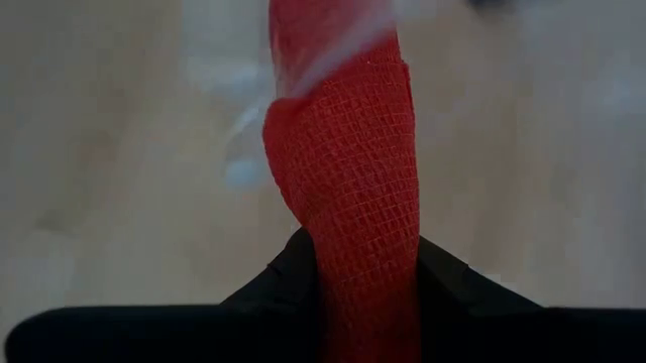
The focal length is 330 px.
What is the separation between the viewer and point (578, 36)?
22.5 centimetres

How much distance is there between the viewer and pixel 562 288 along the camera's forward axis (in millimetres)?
206

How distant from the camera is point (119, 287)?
17.9 cm

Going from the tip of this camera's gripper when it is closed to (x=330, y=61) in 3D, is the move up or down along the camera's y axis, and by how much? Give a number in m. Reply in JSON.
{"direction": "up", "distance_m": 0.051}

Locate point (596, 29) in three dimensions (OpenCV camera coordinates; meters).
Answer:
(0.189, -0.107, 0.227)

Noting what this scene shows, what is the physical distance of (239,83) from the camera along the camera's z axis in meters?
0.197

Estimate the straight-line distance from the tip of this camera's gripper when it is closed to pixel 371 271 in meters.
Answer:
0.035

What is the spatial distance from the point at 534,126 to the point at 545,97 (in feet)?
0.074

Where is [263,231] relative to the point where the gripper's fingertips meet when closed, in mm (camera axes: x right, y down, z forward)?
(-46, 10, 81)

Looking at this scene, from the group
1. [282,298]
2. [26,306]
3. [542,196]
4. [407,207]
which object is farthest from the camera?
[542,196]

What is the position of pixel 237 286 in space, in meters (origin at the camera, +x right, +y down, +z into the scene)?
(-0.050, 0.059, 0.185)

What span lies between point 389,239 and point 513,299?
0.027 metres

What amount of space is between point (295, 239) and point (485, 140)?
0.549 ft

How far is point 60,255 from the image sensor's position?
177 mm

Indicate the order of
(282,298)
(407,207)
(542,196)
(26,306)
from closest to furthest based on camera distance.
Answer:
(282,298)
(407,207)
(26,306)
(542,196)

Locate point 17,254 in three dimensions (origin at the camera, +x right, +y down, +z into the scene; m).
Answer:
(-0.166, 0.039, 0.175)

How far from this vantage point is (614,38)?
228 mm

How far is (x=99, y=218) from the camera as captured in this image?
18.1 cm

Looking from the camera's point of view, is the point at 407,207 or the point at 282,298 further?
the point at 407,207

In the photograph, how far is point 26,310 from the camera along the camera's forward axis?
173mm

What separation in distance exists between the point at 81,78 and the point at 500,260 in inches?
10.78

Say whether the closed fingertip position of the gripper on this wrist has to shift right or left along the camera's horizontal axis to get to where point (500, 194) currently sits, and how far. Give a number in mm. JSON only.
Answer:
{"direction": "right", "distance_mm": 100}

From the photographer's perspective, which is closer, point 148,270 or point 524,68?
point 148,270

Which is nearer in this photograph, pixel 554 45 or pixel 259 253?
pixel 259 253

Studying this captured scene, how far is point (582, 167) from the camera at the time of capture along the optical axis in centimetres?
21.6

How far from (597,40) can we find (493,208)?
0.472ft

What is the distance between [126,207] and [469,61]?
230mm
